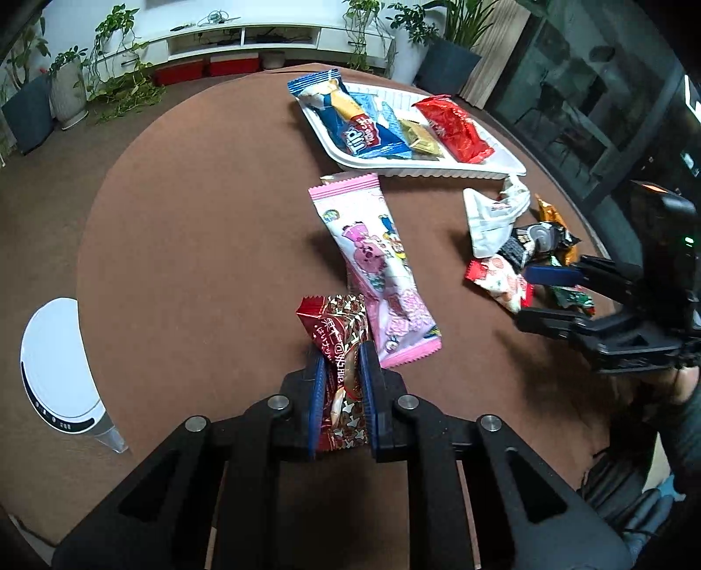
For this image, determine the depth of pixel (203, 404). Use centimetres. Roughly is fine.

About 13cm

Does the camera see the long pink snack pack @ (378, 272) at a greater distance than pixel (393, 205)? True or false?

False

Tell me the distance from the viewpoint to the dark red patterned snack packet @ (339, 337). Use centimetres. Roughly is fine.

About 11cm

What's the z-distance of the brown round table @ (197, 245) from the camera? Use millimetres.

About 175mm

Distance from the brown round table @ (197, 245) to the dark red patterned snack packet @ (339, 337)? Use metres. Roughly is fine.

About 0.13m

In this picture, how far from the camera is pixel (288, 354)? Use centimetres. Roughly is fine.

About 15cm

